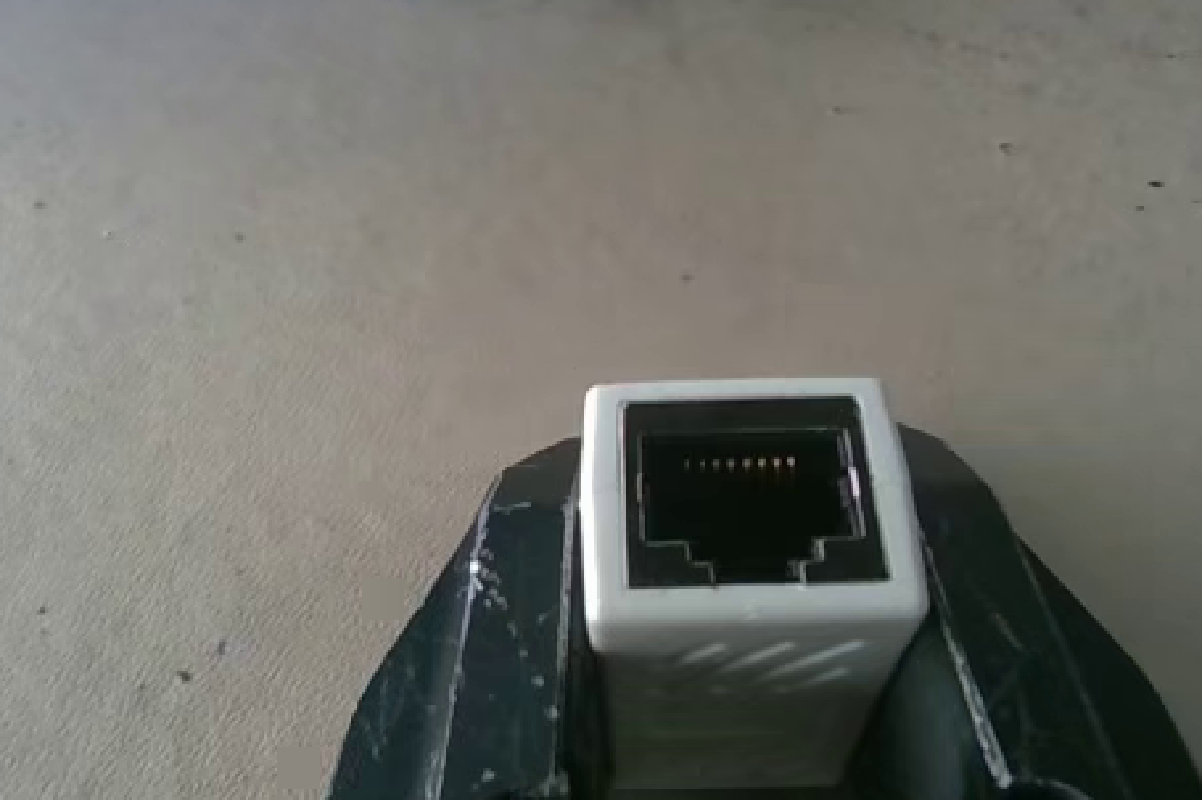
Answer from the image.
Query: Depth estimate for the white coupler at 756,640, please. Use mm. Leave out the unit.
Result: 65
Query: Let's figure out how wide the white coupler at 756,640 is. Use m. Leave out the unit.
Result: 0.021
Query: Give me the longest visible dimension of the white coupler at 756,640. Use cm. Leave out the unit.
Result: 3.1
